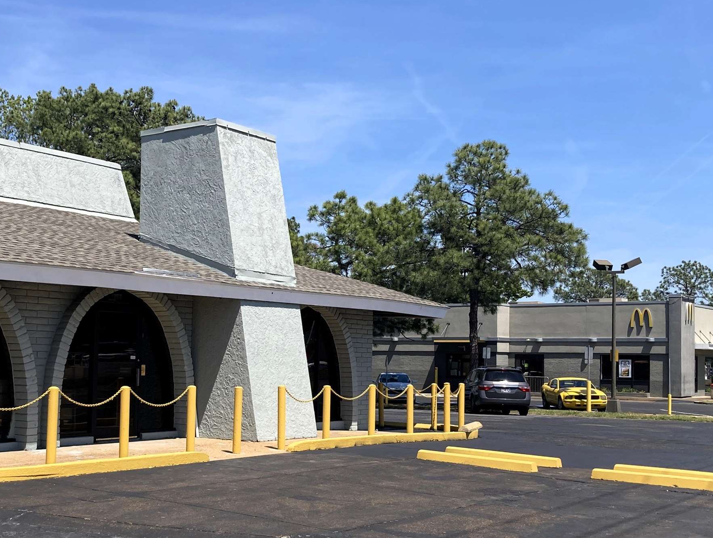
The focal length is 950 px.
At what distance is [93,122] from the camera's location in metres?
54.3

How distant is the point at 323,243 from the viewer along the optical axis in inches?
1855

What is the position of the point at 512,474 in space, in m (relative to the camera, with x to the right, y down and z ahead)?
(2.39, 3.18, 14.91)

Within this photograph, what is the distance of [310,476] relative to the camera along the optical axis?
45.3 ft

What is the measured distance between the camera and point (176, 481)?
41.9 feet

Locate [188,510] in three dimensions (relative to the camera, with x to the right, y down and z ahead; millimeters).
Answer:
(-1897, 2747, 10577)

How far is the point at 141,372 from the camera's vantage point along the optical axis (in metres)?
18.1

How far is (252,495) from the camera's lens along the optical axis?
11800 mm

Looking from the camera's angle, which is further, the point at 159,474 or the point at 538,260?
the point at 538,260

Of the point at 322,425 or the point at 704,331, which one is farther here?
the point at 704,331

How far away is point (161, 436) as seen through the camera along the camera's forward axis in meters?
18.5

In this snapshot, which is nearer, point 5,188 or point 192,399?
point 192,399

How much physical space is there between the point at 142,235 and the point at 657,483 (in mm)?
11765

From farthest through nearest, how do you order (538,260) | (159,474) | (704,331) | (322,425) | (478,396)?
(704,331) > (538,260) > (478,396) > (322,425) > (159,474)

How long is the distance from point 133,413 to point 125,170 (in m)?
36.9

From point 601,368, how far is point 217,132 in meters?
41.6

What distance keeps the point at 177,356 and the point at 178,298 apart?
1144 mm

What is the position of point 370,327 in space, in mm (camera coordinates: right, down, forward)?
(314, 1391, 22706)

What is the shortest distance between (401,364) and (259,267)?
3804 centimetres

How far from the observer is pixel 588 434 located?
25.6 m

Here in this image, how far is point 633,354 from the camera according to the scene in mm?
57007

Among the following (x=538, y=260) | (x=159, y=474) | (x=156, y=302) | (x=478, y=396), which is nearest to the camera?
(x=159, y=474)

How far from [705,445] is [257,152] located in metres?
12.2
